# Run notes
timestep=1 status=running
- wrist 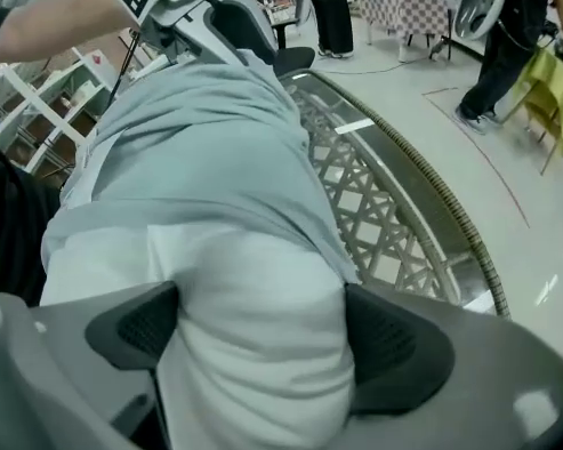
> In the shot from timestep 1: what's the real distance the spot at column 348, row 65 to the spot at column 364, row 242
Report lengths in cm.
It comes to 218.5 cm.
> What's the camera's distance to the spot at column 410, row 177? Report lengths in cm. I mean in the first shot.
Looks like 18.6 cm.
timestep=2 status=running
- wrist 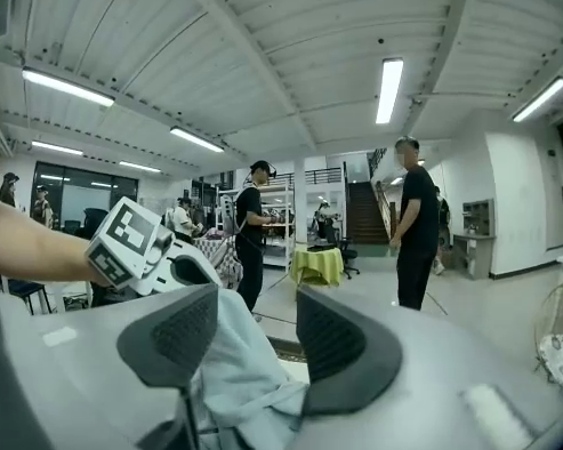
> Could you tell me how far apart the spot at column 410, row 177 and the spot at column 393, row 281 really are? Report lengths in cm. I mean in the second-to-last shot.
12.4 cm
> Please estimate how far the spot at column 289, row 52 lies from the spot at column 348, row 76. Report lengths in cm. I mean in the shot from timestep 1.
Somewhere around 88.6 cm.
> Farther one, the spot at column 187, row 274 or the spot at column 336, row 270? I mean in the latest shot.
The farther one is the spot at column 336, row 270.
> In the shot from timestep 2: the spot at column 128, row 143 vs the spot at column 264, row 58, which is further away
I'd go with the spot at column 128, row 143.
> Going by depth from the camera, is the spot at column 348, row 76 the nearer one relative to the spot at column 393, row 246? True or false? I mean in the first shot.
false
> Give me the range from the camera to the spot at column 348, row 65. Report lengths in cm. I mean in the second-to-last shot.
It's roughly 137.0 cm from the lens.
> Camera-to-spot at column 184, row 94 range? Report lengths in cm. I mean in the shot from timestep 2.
I'd estimate 177.5 cm.
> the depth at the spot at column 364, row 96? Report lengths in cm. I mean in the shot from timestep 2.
Depth: 207.2 cm.
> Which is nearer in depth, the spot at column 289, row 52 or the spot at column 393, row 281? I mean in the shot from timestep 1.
Looks like the spot at column 393, row 281.
